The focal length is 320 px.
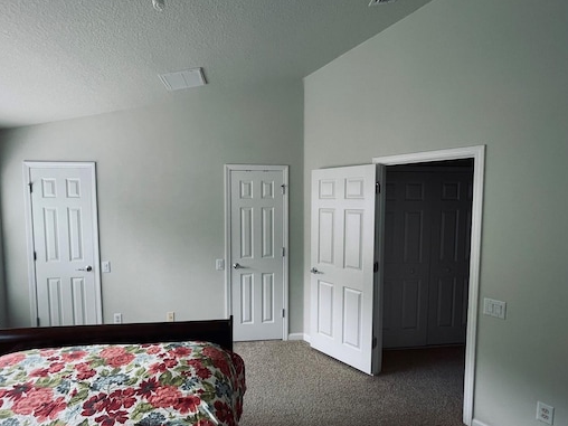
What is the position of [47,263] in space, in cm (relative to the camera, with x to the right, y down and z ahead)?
(-264, 56, 353)

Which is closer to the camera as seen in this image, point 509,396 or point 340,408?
point 509,396

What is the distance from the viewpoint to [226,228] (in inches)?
147

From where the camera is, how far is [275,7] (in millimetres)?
2198

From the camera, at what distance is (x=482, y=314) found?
2.30 meters

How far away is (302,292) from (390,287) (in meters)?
1.02

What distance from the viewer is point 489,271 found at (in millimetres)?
2265

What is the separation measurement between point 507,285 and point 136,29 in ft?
9.82

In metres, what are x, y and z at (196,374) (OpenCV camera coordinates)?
(-0.47, 0.86, 1.69)

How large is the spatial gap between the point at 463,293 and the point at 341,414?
2.12 metres

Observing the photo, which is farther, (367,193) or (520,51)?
(367,193)

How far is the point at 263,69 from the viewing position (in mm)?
3295

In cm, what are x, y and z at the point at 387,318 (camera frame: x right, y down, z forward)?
(117, 119, 364)

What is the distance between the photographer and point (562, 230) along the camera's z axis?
1.93 m

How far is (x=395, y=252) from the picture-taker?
3.61m

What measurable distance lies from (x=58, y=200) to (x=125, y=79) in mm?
1650

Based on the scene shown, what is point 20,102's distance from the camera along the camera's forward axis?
9.32ft

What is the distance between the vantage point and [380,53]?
2.94 m

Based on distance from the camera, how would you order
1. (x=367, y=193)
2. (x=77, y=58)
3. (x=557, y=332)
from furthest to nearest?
(x=367, y=193) > (x=77, y=58) > (x=557, y=332)

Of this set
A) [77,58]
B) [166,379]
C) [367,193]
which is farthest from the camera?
[367,193]

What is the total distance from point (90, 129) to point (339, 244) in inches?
118

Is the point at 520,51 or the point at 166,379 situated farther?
the point at 520,51

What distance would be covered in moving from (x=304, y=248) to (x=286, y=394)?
5.19 ft
